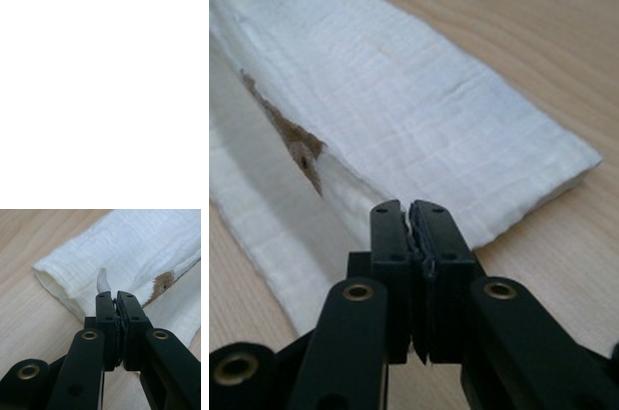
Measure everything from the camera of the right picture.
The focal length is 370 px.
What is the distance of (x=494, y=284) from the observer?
7.3 cm

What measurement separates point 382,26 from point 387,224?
0.180 metres

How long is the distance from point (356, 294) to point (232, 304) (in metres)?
0.097

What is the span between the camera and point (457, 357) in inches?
3.00

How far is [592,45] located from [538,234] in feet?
0.426

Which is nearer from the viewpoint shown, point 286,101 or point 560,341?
point 560,341

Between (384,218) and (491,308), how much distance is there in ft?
0.129

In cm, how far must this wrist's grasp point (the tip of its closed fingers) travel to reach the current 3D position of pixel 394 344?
4.3

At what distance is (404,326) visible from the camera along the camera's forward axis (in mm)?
76

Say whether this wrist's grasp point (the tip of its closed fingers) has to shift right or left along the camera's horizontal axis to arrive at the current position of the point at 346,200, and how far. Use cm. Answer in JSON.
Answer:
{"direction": "left", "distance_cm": 2.8}

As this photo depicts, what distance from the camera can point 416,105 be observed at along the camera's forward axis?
196 mm

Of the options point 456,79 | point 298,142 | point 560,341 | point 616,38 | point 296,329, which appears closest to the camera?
point 560,341

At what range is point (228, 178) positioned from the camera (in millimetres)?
173

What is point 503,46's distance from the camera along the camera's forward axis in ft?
0.724

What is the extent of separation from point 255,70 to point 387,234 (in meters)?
0.175

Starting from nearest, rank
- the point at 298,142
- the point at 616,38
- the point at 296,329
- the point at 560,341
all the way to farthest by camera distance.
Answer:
the point at 560,341 < the point at 296,329 < the point at 298,142 < the point at 616,38

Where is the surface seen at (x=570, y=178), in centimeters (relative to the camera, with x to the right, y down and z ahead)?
(6.6, -1.1, 16.7)

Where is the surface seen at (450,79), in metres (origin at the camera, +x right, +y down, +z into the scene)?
(0.019, -0.068, 0.203)

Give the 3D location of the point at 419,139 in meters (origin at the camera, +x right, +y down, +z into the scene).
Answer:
(0.002, -0.032, 0.184)

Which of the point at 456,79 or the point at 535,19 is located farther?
the point at 535,19

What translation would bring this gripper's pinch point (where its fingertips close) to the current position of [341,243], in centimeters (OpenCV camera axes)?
(-2.8, 1.0, 4.3)

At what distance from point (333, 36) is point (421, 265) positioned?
7.66 inches

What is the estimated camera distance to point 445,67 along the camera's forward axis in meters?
0.207

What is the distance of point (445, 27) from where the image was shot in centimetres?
23.1

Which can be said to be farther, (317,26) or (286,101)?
(317,26)

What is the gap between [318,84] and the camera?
206 millimetres

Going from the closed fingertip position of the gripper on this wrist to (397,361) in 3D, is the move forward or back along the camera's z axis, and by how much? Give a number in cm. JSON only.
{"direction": "back", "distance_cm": 3.7}
